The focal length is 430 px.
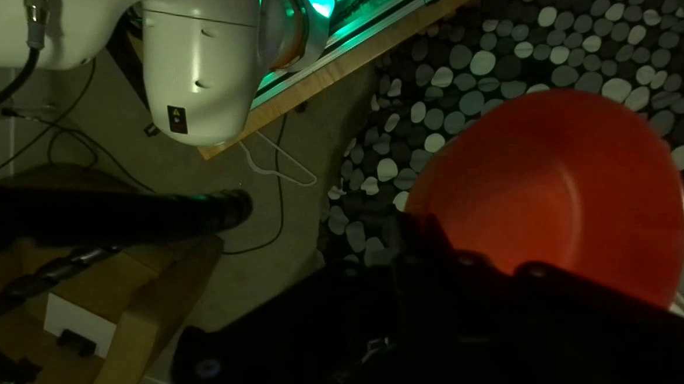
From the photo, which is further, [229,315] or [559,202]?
[229,315]

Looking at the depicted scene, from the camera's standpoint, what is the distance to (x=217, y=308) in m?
1.997

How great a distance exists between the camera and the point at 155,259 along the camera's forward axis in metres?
1.527

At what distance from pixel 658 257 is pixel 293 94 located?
2.255 ft

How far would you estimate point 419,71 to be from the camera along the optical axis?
856 millimetres

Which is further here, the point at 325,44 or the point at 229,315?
the point at 229,315

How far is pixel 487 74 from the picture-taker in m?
0.781

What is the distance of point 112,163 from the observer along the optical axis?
1808mm

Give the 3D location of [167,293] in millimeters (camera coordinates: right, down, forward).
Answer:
(-589, 344, 1429)

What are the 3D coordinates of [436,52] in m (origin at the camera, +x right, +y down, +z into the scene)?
(0.179, -0.266, 0.824)

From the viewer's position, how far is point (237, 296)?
6.428ft

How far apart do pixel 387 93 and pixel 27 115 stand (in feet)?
5.055

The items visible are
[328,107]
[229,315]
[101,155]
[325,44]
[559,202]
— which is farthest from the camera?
[229,315]

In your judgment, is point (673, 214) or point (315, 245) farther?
point (315, 245)

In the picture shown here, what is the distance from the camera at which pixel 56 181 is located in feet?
5.532

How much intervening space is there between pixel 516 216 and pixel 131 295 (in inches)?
63.01

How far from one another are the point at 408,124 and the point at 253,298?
1.356 meters

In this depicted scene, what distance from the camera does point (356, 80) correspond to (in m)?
1.570

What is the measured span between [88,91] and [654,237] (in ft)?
6.456

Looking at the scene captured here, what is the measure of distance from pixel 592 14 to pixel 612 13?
0.030 metres

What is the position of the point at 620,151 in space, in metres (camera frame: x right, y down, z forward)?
(0.117, -0.017, 0.182)

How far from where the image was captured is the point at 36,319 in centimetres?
168.8

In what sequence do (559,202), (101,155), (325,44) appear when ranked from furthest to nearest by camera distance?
1. (101,155)
2. (325,44)
3. (559,202)
